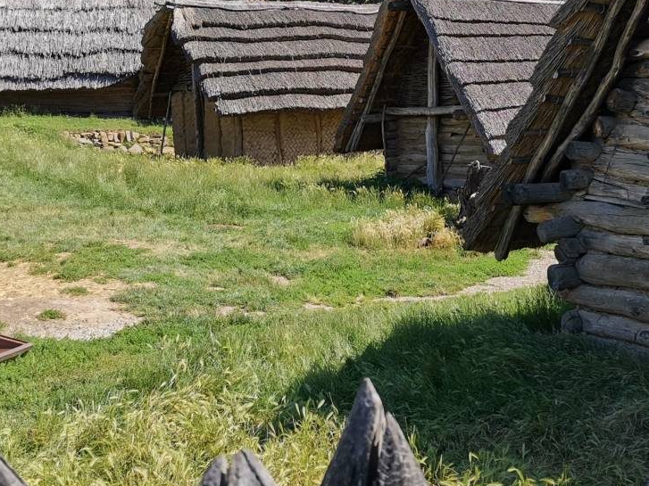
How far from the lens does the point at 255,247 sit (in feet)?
42.1

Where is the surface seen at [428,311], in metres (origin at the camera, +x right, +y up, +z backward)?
(0.98, -0.64, -8.79)

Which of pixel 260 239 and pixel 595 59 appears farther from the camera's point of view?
pixel 260 239

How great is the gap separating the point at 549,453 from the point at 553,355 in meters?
1.73

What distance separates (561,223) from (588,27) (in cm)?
172

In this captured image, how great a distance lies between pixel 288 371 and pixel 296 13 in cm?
1712

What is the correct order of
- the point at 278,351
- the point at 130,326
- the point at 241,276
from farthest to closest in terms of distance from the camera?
the point at 241,276, the point at 130,326, the point at 278,351

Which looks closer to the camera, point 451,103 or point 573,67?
point 573,67

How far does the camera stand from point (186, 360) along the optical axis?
24.1 ft

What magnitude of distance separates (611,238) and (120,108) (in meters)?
26.0

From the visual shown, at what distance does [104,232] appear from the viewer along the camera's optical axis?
13769 millimetres

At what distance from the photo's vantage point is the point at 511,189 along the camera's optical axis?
301 inches

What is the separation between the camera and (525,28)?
1666cm

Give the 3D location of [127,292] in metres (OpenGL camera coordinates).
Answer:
(-2.11, -0.52, -10.67)

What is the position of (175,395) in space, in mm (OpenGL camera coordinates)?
(-965, -996, -6545)

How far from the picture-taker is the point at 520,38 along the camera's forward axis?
1628 centimetres

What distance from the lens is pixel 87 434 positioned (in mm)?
6052

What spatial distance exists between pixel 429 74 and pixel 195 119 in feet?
25.5

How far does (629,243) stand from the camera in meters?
7.10

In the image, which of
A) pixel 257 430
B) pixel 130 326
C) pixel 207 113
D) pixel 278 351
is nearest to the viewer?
pixel 257 430

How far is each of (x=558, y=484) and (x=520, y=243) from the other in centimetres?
355

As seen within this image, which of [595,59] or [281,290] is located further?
[281,290]

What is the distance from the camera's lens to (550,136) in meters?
7.35
